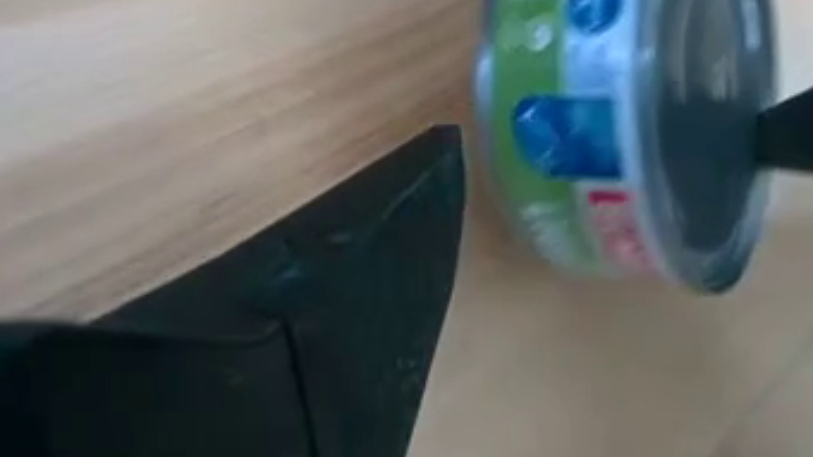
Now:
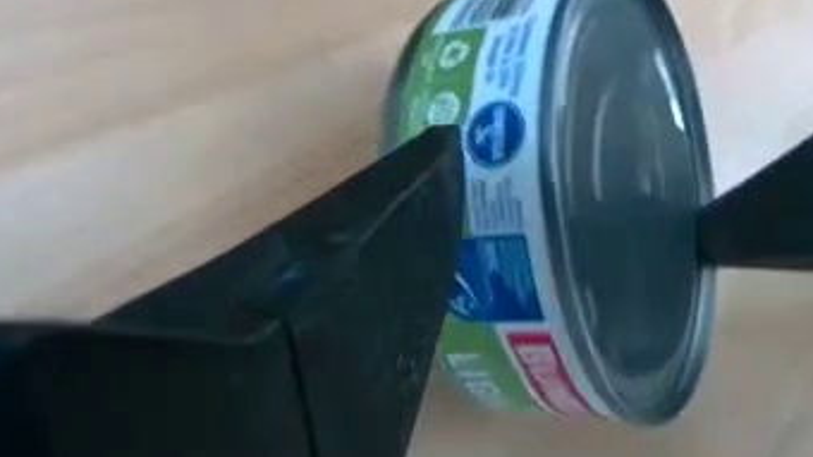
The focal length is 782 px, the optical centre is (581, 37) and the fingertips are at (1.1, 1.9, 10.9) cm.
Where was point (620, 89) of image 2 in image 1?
out of view
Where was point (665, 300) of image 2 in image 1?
[726, 186]
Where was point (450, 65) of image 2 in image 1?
out of view
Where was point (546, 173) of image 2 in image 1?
[638, 46]
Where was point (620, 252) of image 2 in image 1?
[691, 134]
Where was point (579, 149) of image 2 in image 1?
[666, 32]
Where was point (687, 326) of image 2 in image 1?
[742, 214]
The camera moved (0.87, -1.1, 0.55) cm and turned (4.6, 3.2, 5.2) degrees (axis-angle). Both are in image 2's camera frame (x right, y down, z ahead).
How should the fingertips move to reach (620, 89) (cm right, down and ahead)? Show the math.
Same point in image 1: out of view, so can't triangulate
Estimated depth ~ 15.3 cm
Right of the camera = (x - centre x) * depth / focal length = (620 - 581) * 15.3 / 782 = 0.8 cm
Down from the camera = (y - centre y) * depth / focal length = (89 - 37) * 15.3 / 782 = 1.0 cm
Offset = (right, down, depth) - fingertips = (0.8, 1.0, 15.3) - (1.1, 1.9, 10.9) = (-0.3, -0.9, 4.4) cm
If I closed now, would that point be between the fingertips? no
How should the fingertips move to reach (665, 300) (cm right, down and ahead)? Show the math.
Same point in image 1: (726, 186)
Lens distortion: small
Corrected for the turn = (726, 186) rotated by (-4.6, -3.2, -5.2) degrees = (699, 238)
Parallax in y = 238 - 300 = -62 px
Pixels from centre = 238 - 37 = 201 px
Depth = (focal length * move down - pixels from centre * move ahead) / parallax = (782 * (-1.1) - 201 * 0.55) / (-62) = (-860.2 - 110.55) / (-62) = -970.75 / (-62) = 15.7 cm
Right of the camera = (x - centre x) * depth / focal length = (665 - 581) * 15.7 / 782 = 1.7 cm
Down from the camera = (y - centre y) * depth / focal length = (300 - 37) * 15.7 / 782 = 5.3 cm
Offset = (right, down, depth) - fingertips = (1.7, 5.3, 15.7) - (1.1, 1.9, 10.9) = (0.6, 3.4, 4.8) cm
If I closed now, would that point be between the fingertips? no
